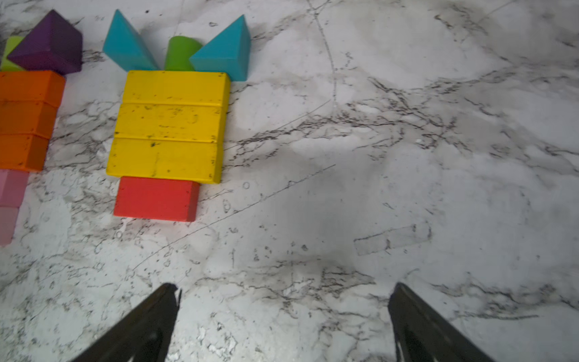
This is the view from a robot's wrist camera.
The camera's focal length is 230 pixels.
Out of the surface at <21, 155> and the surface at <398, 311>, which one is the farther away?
the surface at <21, 155>
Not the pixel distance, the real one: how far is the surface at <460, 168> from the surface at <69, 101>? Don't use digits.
thirty-six centimetres
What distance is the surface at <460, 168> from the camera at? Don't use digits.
eighteen centimetres
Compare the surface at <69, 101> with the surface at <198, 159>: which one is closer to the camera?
the surface at <198, 159>
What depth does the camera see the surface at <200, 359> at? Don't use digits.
seventeen centimetres
